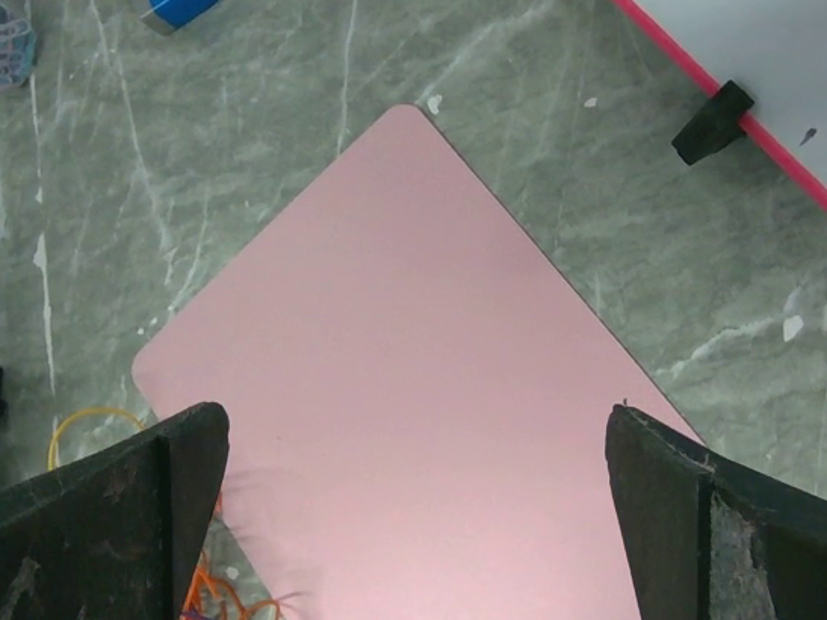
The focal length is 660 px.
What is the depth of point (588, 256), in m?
0.300
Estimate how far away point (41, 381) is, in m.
0.398
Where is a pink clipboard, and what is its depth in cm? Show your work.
Location: (416, 371)
Edge pixels: (275, 595), (600, 321)
Span in the image = sqrt((600 - 275)^2 + (595 - 321)^2) = 425 px
Physical span: about 21.6 cm
Distance = focal length * physical span / span in the image = 660 * 21.6 / 425 = 33.5 cm
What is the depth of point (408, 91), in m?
0.331
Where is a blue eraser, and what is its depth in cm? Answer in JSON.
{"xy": [167, 12], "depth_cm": 36.1}
